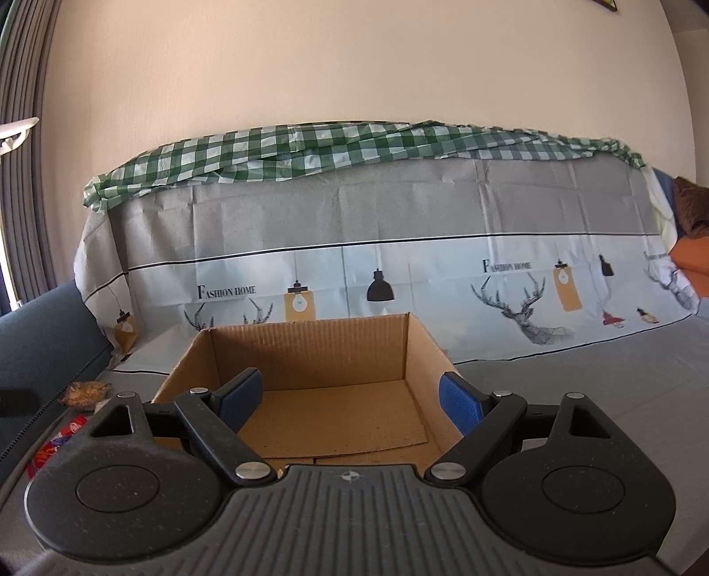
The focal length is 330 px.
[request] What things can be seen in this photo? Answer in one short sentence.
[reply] An open box, a sofa covered with a printed sheet, a checked cloth, cushions, a curtain, some small packets and a black gripper.
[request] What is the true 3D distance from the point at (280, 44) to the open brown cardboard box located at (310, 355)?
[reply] approximately 32.7 in
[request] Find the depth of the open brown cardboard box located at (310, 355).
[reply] approximately 17.1 in
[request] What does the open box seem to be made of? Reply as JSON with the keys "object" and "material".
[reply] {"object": "open box", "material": "cardboard"}
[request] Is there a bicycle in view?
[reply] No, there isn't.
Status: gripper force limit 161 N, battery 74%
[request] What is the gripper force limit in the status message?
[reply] 161 N
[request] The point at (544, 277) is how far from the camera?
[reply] approximately 26.7 in
